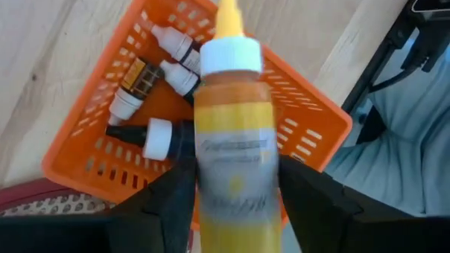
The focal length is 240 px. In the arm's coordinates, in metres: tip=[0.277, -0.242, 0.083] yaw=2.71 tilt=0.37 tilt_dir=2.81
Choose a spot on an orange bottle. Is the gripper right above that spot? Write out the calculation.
Orange bottle: at (235, 130)
Spot straight below the gripper: (235, 163)
Offset right in the picture ≈ -0.005 m
Offset up in the picture ≈ 0.021 m
Picture right, in the arm's axes = (cos(yaw), sin(yaw)) = (cos(2.71), sin(2.71)) = (-0.908, 0.418)
Picture up, in the arm's axes = (-sin(yaw), cos(yaw)) = (-0.418, -0.908)
Move = offset right × picture right + offset up × picture up = -0.005 × (-0.908, 0.418) + 0.021 × (-0.418, -0.908) = (-0.004, -0.021) m
New position = tip + move = (0.277, -0.242) + (-0.004, -0.021) = (0.273, -0.263) m
Distance to move = √((-0.004)² + (-0.021)²) = 0.021 m
Lined up (within 0.02 m)? 0.021 ≥ 0.02, so no
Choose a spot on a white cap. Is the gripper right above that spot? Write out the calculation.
White cap: at (154, 152)
Spot straight below the gripper: (235, 163)
Offset right in the picture ≈ -0.030 m
Offset up in the picture ≈ -0.012 m, ignoring height (the point only appears above the landing spot because of the viewpoint)
Picture right, in the arm's axes = (cos(yaw), sin(yaw)) = (cos(2.71), sin(2.71)) = (-0.908, 0.418)
Picture up, in the arm's axes = (-sin(yaw), cos(yaw)) = (-0.418, -0.908)
Move = offset right × picture right + offset up × picture up = -0.030 × (-0.908, 0.418) + (-0.012) × (-0.418, -0.908) = (0.032, -0.002) m
New position = tip + move = (0.277, -0.242) + (0.032, -0.002) = (0.309, -0.244) m
Distance to move = √(0.032² + (-0.002)²) = 0.032 m
Lined up (within 0.02 m)? 0.032 ≥ 0.02, so no
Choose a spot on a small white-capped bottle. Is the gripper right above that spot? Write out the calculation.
Small white-capped bottle: at (177, 43)
Spot straight below the gripper: (235, 163)
Offset right in the picture ≈ -0.010 m
Offset up in the picture ≈ 0.052 m
Picture right, in the arm's axes = (cos(yaw), sin(yaw)) = (cos(2.71), sin(2.71)) = (-0.908, 0.418)
Picture up, in the arm's axes = (-sin(yaw), cos(yaw)) = (-0.418, -0.908)
Move = offset right × picture right + offset up × picture up = -0.010 × (-0.908, 0.418) + 0.052 × (-0.418, -0.908) = (-0.013, -0.051) m
New position = tip + move = (0.277, -0.242) + (-0.013, -0.051) = (0.264, -0.293) m
Distance to move = √((-0.013)² + (-0.051)²) = 0.053 m
Lined up (within 0.02 m)? 0.053 ≥ 0.02, so no
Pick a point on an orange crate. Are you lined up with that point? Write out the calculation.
Orange crate: at (97, 164)
Spot straight below the gripper: (235, 163)
Offset right in the picture ≈ -0.062 m
Offset up in the picture ≈ -0.013 m
Picture right, in the arm's axes = (cos(yaw), sin(yaw)) = (cos(2.71), sin(2.71)) = (-0.908, 0.418)
Picture up, in the arm's axes = (-sin(yaw), cos(yaw)) = (-0.418, -0.908)
Move = offset right × picture right + offset up × picture up = -0.062 × (-0.908, 0.418) + (-0.013) × (-0.418, -0.908) = (0.062, -0.014) m
New position = tip + move = (0.277, -0.242) + (0.062, -0.014) = (0.339, -0.256) m
Distance to move = √(0.062² + (-0.014)²) = 0.064 m
Lined up (within 0.02 m)? 0.064 ≥ 0.02, so no
